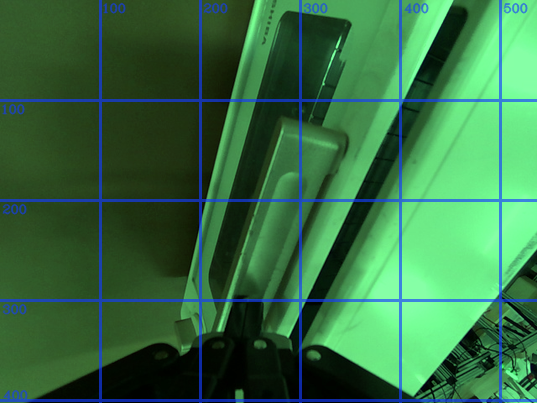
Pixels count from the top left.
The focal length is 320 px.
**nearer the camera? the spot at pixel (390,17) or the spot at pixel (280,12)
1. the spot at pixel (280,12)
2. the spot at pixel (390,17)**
2

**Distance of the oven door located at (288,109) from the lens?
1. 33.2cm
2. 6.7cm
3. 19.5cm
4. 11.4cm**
3

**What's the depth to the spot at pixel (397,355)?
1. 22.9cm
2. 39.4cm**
1

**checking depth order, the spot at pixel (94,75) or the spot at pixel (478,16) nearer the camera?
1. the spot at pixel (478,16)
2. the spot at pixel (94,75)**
1

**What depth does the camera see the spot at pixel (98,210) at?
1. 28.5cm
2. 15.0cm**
1

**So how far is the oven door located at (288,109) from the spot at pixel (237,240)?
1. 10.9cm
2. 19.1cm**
1

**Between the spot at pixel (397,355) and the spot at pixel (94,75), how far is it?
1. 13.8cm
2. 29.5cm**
2

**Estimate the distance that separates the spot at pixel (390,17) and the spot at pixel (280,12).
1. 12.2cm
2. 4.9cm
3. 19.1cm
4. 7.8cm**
1

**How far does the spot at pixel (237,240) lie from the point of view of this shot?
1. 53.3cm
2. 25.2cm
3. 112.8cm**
2

